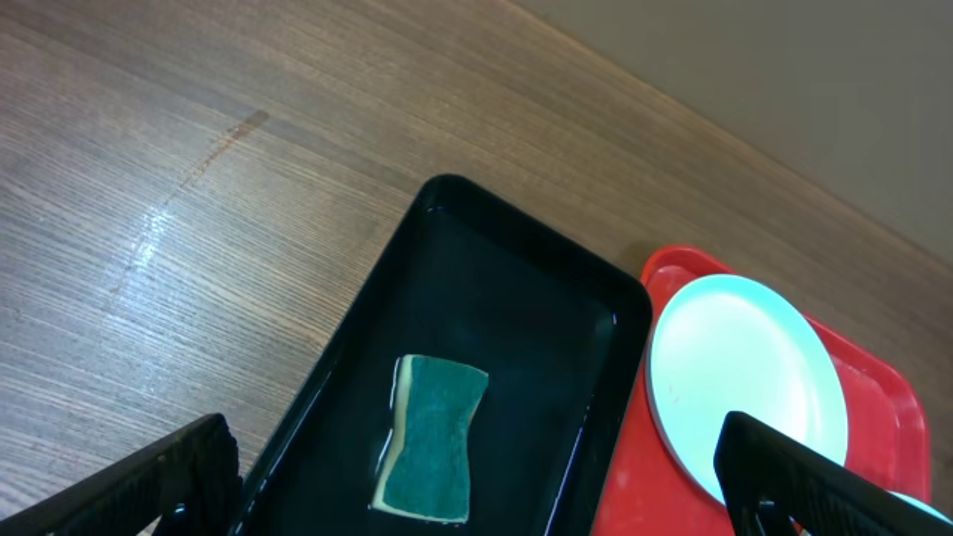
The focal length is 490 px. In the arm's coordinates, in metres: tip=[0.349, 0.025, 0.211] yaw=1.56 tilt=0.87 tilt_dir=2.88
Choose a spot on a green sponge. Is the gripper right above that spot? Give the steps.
Green sponge: at (422, 492)
Spot straight below the gripper: (367, 453)
Gap right in the image ≈ 0.029 m
Gap up in the image ≈ -0.020 m
Image right, in the arm's axes = (cos(yaw), sin(yaw)) = (cos(1.56), sin(1.56)) = (0.011, 1.000)
Image up, in the arm's axes = (-sin(yaw), cos(yaw)) = (-1.000, 0.011)
Move = gap right · image right + gap up · image up = 0.029 · (0.011, 1.000) + (-0.020) · (-1.000, 0.011) = (0.020, 0.029) m
Goal = tip + move = (0.349, 0.025) + (0.020, 0.029) = (0.369, 0.054) m
Length of the move = √(0.020² + 0.029²) = 0.035 m
Lined up (within 0.02 m)? 0.035 ≥ 0.02, so no
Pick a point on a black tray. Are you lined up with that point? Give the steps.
Black tray: at (487, 295)
Spot straight below the gripper: (367, 453)
Gap right in the image ≈ 0.075 m
Gap up in the image ≈ 0.109 m
Image right, in the arm's axes = (cos(yaw), sin(yaw)) = (cos(1.56), sin(1.56)) = (0.011, 1.000)
Image up, in the arm's axes = (-sin(yaw), cos(yaw)) = (-1.000, 0.011)
Move = gap right · image right + gap up · image up = 0.075 · (0.011, 1.000) + 0.109 · (-1.000, 0.011) = (-0.108, 0.076) m
Goal = tip + move = (0.349, 0.025) + (-0.108, 0.076) = (0.241, 0.101) m
Length of the move = √((-0.108)² + 0.076²) = 0.132 m
Lined up (within 0.02 m)? 0.132 ≥ 0.02, so no
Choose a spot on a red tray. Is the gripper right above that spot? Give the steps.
Red tray: at (652, 503)
Spot straight below the gripper: (367, 453)
Gap right in the image ≈ 0.199 m
Gap up in the image ≈ -0.030 m
Image right, in the arm's axes = (cos(yaw), sin(yaw)) = (cos(1.56), sin(1.56)) = (0.011, 1.000)
Image up, in the arm's axes = (-sin(yaw), cos(yaw)) = (-1.000, 0.011)
Move = gap right · image right + gap up · image up = 0.199 · (0.011, 1.000) + (-0.030) · (-1.000, 0.011) = (0.032, 0.199) m
Goal = tip + move = (0.349, 0.025) + (0.032, 0.199) = (0.381, 0.224) m
Length of the move = √(0.032² + 0.199²) = 0.202 m
Lined up (within 0.02 m)? 0.202 ≥ 0.02, so no
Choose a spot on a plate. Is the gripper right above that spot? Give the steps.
Plate: at (739, 359)
Spot straight below the gripper: (367, 453)
Gap right in the image ≈ 0.295 m
Gap up in the image ≈ 0.077 m
Image right, in the arm's axes = (cos(yaw), sin(yaw)) = (cos(1.56), sin(1.56)) = (0.011, 1.000)
Image up, in the arm's axes = (-sin(yaw), cos(yaw)) = (-1.000, 0.011)
Move = gap right · image right + gap up · image up = 0.295 · (0.011, 1.000) + 0.077 · (-1.000, 0.011) = (-0.074, 0.296) m
Goal = tip + move = (0.349, 0.025) + (-0.074, 0.296) = (0.275, 0.321) m
Length of the move = √((-0.074)² + 0.296²) = 0.305 m
Lined up (within 0.02 m)? 0.305 ≥ 0.02, so no
